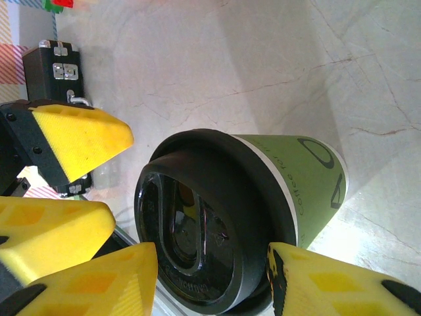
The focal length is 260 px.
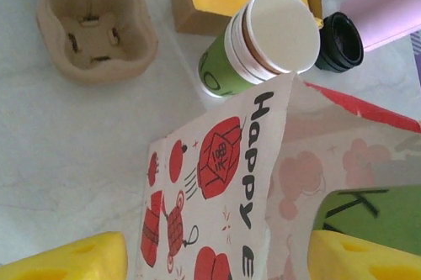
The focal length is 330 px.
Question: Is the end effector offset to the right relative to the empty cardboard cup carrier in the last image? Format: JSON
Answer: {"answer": true}

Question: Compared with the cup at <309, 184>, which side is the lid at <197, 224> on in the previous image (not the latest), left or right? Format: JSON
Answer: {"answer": "left"}

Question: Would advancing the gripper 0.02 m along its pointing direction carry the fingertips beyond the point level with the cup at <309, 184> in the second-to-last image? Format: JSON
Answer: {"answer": false}

